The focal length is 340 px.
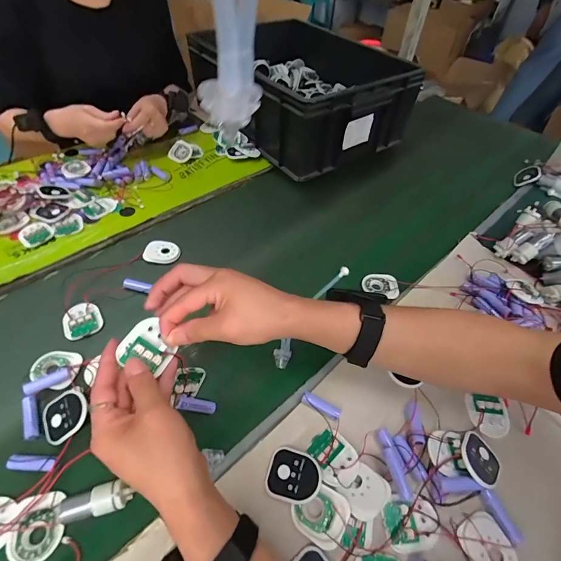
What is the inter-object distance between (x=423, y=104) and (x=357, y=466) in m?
1.072

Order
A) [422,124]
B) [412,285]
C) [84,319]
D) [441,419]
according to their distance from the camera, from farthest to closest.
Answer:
1. [422,124]
2. [412,285]
3. [84,319]
4. [441,419]

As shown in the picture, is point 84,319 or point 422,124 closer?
point 84,319

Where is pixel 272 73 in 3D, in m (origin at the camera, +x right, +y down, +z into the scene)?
(-0.023, -0.590, 0.963)

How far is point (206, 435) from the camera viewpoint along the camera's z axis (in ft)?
1.331

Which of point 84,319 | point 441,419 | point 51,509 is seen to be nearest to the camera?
point 51,509

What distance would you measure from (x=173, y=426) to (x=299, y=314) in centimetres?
14.7

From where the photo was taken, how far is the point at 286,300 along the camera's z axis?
1.096 feet

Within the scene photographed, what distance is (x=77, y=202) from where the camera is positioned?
647 mm

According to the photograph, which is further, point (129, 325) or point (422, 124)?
point (422, 124)

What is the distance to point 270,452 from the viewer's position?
1.277ft

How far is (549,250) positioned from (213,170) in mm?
661

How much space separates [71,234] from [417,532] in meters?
0.656

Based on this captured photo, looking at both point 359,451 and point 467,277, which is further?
point 467,277

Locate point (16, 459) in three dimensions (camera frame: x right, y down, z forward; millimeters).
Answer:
(-283, 193, 364)

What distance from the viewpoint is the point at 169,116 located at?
32.69 inches

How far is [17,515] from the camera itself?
1.105 ft

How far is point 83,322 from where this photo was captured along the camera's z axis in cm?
48.6

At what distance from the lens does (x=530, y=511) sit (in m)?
0.394

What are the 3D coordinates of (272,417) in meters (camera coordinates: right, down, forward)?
(-0.010, 0.167, 0.413)

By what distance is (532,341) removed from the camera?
329 millimetres

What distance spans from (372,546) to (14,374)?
55.9 centimetres

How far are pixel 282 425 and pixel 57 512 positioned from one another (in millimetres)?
242
